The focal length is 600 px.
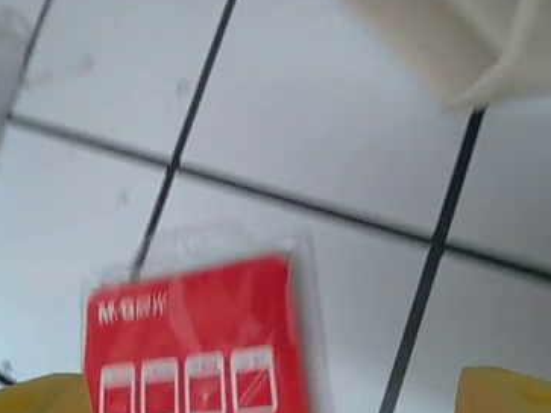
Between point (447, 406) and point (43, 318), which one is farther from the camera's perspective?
point (43, 318)

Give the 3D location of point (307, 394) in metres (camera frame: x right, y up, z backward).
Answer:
(0.009, -0.056, -0.182)

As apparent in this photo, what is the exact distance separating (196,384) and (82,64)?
0.14m

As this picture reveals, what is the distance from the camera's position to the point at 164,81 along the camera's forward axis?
9.03 inches

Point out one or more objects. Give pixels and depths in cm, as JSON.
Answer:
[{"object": "unpacked flat red packet", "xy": [207, 403], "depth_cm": 18.7}]

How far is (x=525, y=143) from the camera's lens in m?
0.17

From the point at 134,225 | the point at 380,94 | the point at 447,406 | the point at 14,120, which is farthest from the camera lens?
the point at 14,120

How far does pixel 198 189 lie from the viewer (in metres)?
0.21

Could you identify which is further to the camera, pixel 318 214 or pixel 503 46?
pixel 318 214

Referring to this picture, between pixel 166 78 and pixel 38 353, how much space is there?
117mm

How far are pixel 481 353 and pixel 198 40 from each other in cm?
14.7

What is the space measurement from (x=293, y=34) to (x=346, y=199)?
0.06 meters

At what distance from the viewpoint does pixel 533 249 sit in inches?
6.47

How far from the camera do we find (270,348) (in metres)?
0.18

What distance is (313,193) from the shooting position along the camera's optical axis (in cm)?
19.5

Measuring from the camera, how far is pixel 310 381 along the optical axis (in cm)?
18.3

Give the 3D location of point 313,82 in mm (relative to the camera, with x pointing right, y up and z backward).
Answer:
(13, 42, -202)

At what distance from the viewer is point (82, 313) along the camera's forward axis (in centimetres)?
22.4
